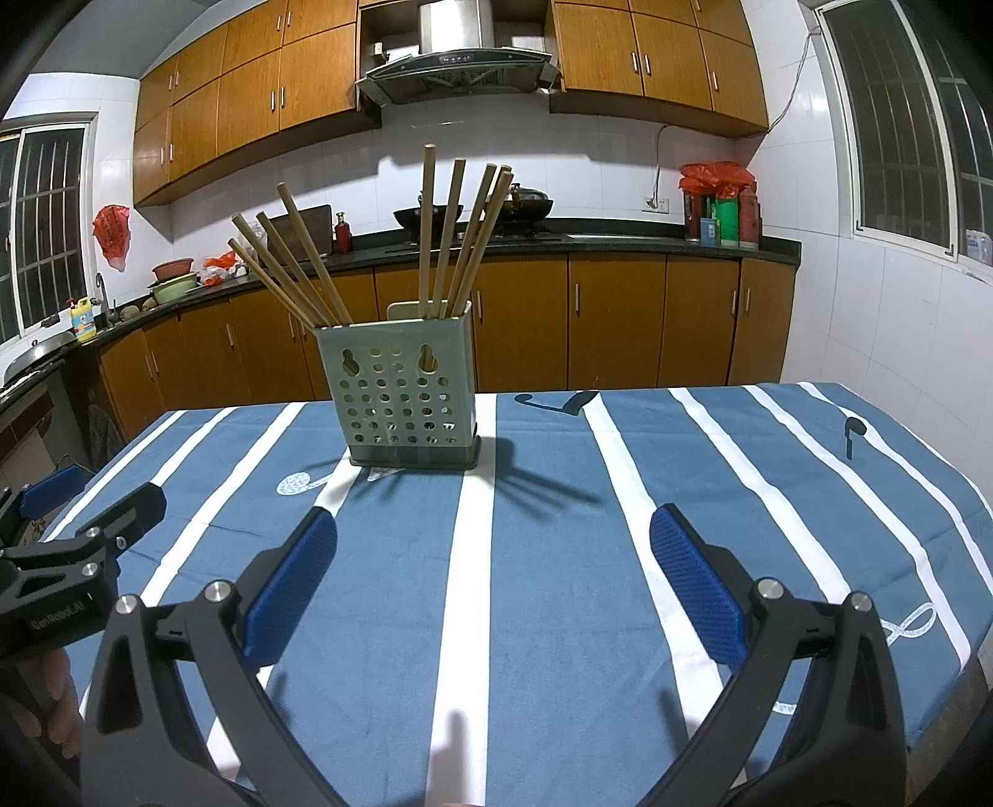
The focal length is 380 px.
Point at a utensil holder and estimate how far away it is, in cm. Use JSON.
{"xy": [401, 382], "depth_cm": 31.9}
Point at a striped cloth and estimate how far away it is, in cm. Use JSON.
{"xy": [494, 640], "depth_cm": 19.3}
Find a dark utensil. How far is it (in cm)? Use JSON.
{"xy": [408, 220], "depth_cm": 148.9}
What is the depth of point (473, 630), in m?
0.200
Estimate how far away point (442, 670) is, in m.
0.175
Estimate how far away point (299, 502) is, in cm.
30.8
